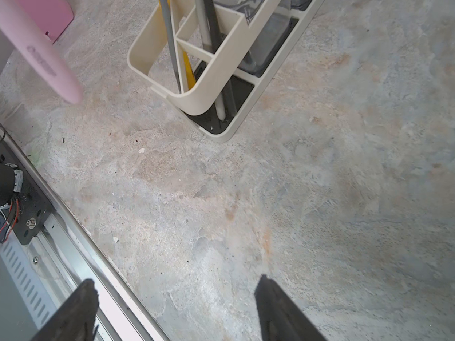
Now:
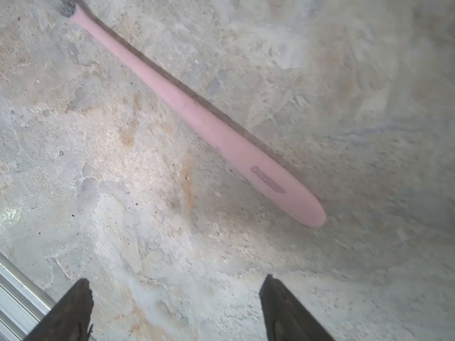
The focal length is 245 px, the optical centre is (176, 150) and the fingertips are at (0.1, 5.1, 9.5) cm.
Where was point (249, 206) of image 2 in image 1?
[306, 261]
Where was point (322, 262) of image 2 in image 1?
[358, 304]
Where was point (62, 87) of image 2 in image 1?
[193, 184]
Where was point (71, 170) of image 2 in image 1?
[191, 232]
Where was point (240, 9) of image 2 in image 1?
[295, 156]
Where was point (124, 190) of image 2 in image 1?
[225, 246]
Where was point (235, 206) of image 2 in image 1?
[297, 261]
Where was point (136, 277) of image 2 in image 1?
[228, 310]
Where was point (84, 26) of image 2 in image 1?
[211, 156]
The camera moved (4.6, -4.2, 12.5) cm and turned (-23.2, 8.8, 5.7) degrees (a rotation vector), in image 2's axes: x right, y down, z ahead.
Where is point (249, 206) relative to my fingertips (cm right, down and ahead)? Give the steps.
Same point in image 1: (306, 261)
Lens distortion: small, but non-square pixels can throw off triangulation
Estimated depth ~ 13.3 cm
Right of the camera ~ 3.9 cm
Down from the camera ~ 2.9 cm
From the fingertips = (right, down, depth) - fingertips = (3.9, 2.9, 13.3) - (0.1, 5.1, 9.5) = (3.8, -2.2, 3.8) cm
Between the fingers? no
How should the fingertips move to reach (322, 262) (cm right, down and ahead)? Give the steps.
Same point in image 1: (358, 304)
Lens distortion: small, but non-square pixels can throw off triangulation
Estimated depth ~ 12.7 cm
Right of the camera ~ 7.6 cm
Down from the camera ~ 5.4 cm
From the fingertips = (right, down, depth) - fingertips = (7.6, 5.4, 12.7) - (0.1, 5.1, 9.5) = (7.5, 0.3, 3.2) cm
Between the fingers? no
